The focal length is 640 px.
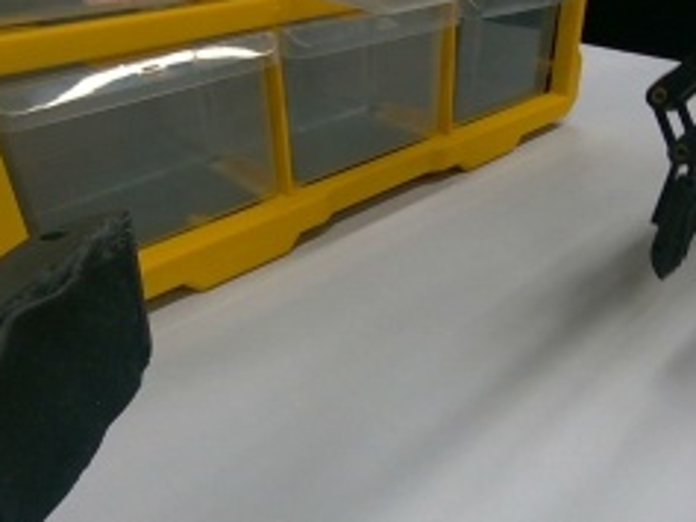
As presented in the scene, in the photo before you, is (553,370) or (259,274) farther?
(259,274)

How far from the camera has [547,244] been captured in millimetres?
322

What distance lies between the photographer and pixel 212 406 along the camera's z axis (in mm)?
233

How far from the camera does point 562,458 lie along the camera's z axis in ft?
0.664

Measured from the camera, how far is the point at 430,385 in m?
0.236

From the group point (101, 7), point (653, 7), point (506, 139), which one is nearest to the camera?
point (101, 7)

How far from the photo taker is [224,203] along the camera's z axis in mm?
303

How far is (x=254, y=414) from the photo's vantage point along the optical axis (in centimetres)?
22.8

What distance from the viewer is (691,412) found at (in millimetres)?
217

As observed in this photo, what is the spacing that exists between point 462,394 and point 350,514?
0.210 ft

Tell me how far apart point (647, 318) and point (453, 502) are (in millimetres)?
132

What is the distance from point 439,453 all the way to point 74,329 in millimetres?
152

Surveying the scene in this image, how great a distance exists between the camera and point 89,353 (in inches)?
3.25

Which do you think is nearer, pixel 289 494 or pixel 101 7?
pixel 289 494

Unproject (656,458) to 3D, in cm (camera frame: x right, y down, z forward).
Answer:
(10.1, 6.5, 20.0)

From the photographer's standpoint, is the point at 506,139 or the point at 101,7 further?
the point at 506,139

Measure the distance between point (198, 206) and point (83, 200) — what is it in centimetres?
5.1

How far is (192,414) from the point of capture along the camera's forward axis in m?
0.230

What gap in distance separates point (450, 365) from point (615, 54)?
55.7 cm

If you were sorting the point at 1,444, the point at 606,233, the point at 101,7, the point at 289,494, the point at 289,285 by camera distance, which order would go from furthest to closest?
the point at 606,233, the point at 289,285, the point at 101,7, the point at 289,494, the point at 1,444

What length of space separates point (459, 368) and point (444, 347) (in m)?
0.013

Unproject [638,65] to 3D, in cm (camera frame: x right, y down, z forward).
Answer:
(29.7, -20.0, 62.5)

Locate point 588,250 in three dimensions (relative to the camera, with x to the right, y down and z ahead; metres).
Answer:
(0.123, -0.005, 0.315)
